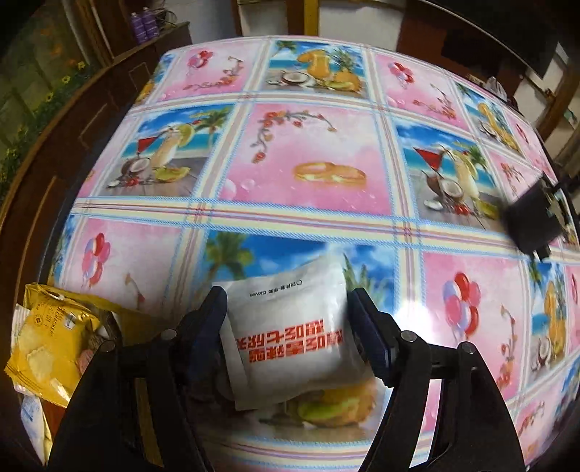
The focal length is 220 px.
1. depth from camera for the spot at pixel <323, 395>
100 mm.
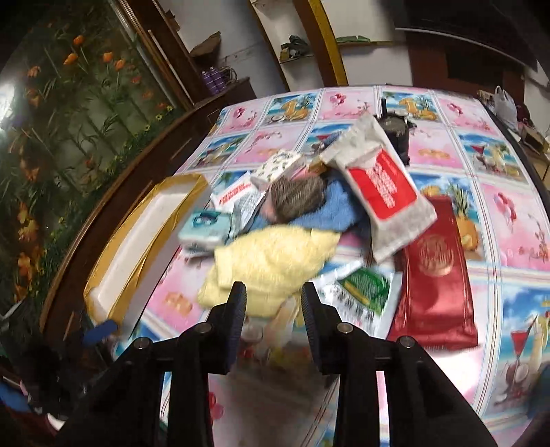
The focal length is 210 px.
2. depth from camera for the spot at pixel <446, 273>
125 mm.
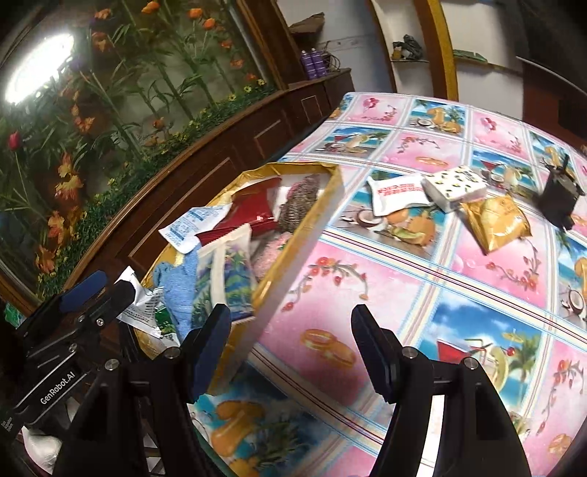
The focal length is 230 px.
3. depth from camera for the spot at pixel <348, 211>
269 mm.
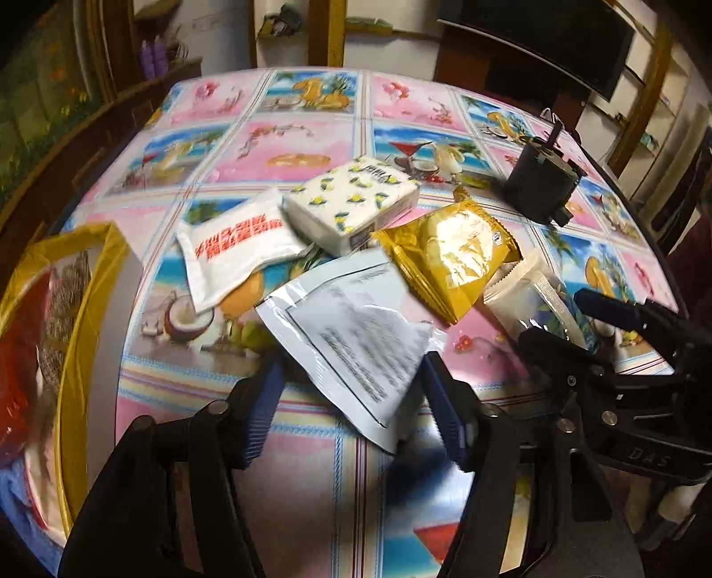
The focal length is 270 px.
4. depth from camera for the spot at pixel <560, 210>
179 mm.
